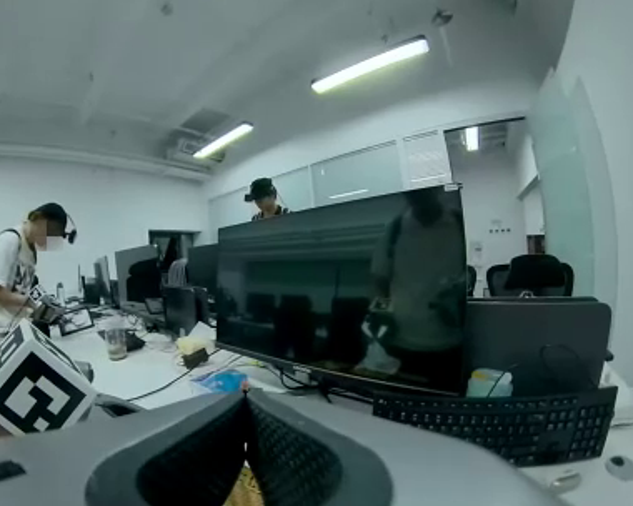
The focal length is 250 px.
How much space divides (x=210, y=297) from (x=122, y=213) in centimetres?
335.7

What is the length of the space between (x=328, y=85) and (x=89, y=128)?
11.644 feet

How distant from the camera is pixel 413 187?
9.040ft

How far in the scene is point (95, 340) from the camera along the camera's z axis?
2.973ft

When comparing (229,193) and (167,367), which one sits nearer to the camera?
(167,367)

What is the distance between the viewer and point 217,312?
2.230 feet

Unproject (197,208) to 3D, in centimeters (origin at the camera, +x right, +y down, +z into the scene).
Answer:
(-224.9, -88.3, 442.8)

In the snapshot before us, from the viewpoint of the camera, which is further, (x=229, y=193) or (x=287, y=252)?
(x=229, y=193)

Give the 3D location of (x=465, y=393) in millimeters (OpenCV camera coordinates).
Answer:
(274, 238, 398)

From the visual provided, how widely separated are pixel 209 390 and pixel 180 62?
11.058ft

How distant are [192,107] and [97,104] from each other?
133.9 centimetres

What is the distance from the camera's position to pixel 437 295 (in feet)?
1.388

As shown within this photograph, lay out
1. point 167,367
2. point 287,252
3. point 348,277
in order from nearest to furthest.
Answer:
point 348,277
point 287,252
point 167,367

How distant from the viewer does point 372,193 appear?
297.1cm

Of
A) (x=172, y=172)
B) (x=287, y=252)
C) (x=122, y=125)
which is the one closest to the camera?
(x=287, y=252)

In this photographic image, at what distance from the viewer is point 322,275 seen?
20.90 inches

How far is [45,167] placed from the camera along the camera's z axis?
222.9 cm

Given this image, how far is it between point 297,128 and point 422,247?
3.403 meters

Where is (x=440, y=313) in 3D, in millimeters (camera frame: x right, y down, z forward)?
(211, 98, 416)

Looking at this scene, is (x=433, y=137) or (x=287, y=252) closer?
(x=287, y=252)

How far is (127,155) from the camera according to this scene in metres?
3.035

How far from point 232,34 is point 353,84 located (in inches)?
60.62

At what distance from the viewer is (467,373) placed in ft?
1.463
